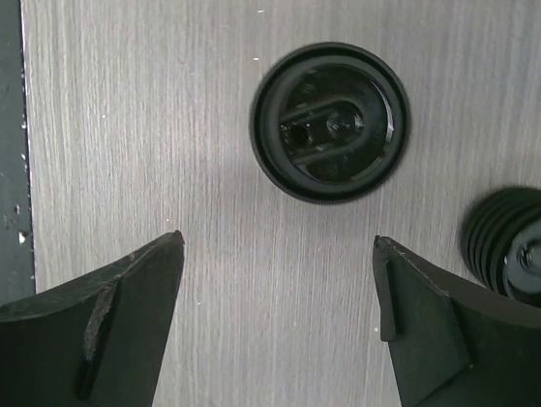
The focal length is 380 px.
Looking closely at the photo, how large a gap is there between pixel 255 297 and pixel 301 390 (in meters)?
0.100

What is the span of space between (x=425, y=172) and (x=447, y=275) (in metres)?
0.229

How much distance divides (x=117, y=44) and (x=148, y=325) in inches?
9.59

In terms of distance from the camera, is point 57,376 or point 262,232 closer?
point 57,376

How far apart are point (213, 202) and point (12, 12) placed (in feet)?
0.659

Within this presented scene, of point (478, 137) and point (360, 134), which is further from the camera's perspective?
point (478, 137)

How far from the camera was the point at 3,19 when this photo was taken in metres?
0.279

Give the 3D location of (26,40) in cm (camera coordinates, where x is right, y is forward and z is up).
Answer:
(-18.1, 28.2, 12.1)

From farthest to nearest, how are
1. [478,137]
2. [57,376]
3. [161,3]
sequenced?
[478,137]
[161,3]
[57,376]

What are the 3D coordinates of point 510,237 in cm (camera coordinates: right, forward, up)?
(16.1, 24.7, -2.3)

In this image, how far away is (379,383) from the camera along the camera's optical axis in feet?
1.132

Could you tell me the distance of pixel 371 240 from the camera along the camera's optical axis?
319 millimetres

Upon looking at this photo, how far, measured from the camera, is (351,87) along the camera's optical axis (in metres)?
0.192

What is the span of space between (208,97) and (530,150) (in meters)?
0.270

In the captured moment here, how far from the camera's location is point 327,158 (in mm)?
200

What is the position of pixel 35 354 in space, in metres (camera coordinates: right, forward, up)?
(-0.039, 0.063, -0.025)

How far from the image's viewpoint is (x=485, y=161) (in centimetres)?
30.9

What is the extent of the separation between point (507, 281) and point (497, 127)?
0.130m

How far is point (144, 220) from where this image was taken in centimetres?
31.0

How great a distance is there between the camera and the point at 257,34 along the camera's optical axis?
0.286m

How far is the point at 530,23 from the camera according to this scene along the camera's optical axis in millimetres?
289

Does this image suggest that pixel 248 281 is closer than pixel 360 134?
No

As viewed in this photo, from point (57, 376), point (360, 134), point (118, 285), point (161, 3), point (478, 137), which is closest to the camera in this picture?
point (57, 376)
